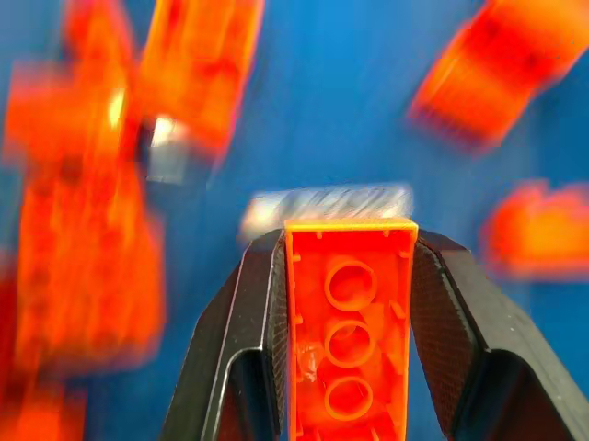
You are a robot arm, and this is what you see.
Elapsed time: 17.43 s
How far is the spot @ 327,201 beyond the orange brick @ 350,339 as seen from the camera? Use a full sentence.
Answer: The spot @ 327,201 is more remote from the camera than the orange brick @ 350,339 by 2.3 cm.
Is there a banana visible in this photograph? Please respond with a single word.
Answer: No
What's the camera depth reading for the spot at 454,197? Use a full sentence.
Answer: The distance between the camera and the spot at 454,197 comes out to 12.6 cm.
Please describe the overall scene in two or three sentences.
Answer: A dark gripper holds an orange-red toy building brick with its hollow underside facing the camera. Behind it, several blurred bricks of a similar colour and some clear or whitish pieces are scattered over a blue surface.
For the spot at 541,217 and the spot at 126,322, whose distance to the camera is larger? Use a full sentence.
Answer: Between the spot at 541,217 and the spot at 126,322, the one lying at greater depth is the spot at 541,217.
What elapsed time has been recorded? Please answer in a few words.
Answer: 17.43 s
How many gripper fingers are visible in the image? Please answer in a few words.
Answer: Two gripper fingers
